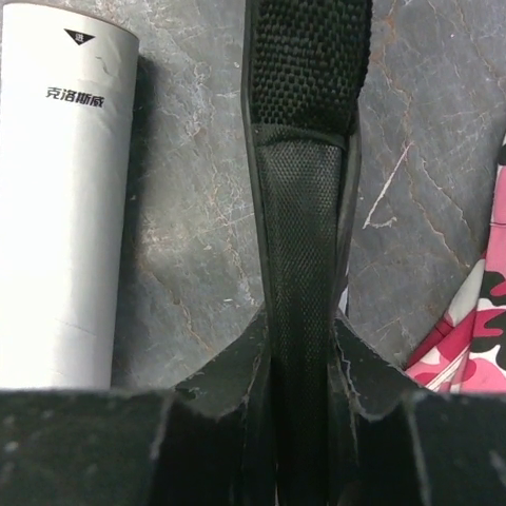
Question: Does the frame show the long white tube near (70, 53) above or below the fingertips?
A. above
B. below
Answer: A. above

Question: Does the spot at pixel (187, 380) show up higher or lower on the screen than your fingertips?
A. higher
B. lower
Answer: B. lower

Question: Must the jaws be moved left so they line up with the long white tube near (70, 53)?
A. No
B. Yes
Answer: B. Yes

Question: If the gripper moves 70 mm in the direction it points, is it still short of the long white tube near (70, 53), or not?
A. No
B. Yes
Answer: B. Yes

